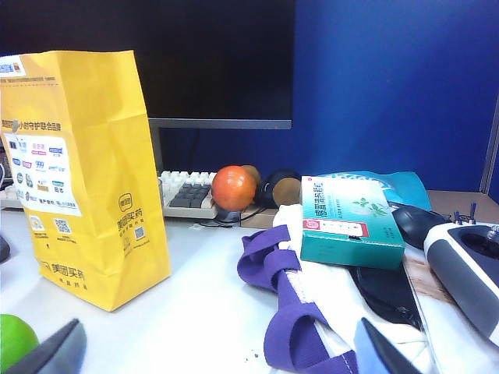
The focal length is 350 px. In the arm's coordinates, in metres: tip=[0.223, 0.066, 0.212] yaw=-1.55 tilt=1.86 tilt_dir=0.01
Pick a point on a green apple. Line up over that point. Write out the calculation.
Green apple: pixel (16, 340)
Where the gripper would land: below the picture
Offset right in the picture ≈ -0.190 m
Offset up in the picture ≈ 0.161 m
Picture right, in the arm's axes = (cos(yaw), sin(yaw)) = (cos(-1.55), sin(-1.55)) = (0.021, -1.000)
Picture up, in the arm's axes = (-sin(yaw), cos(yaw)) = (1.000, 0.021)
Move = offset right * picture right + offset up * picture up = -0.190 * (0.021, -1.000) + 0.161 * (1.000, 0.021) = (0.157, 0.193) m
Goal = tip + move = (0.223, 0.066) + (0.157, 0.193) = (0.380, 0.259) m
Distance to move = sqrt(0.157^2 + 0.193^2) = 0.249 m
Lined up already (within 0.02 m)? 0.249 >= 0.02, so no
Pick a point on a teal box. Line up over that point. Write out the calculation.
Teal box: pixel (351, 222)
Where the gripper would land: below the picture
Offset right in the picture ≈ 0.114 m
Offset up in the picture ≈ 0.301 m
Picture right, in the arm's axes = (cos(yaw), sin(yaw)) = (cos(-1.55), sin(-1.55)) = (0.021, -1.000)
Picture up, in the arm's axes = (-sin(yaw), cos(yaw)) = (1.000, 0.021)
Move = offset right * picture right + offset up * picture up = 0.114 * (0.021, -1.000) + 0.301 * (1.000, 0.021) = (0.303, -0.108) m
Goal = tip + move = (0.223, 0.066) + (0.303, -0.108) = (0.526, -0.042) m
Distance to move = sqrt(0.303^2 + (-0.108)^2) = 0.322 m
Lined up already (within 0.02 m)? 0.322 >= 0.02, so no
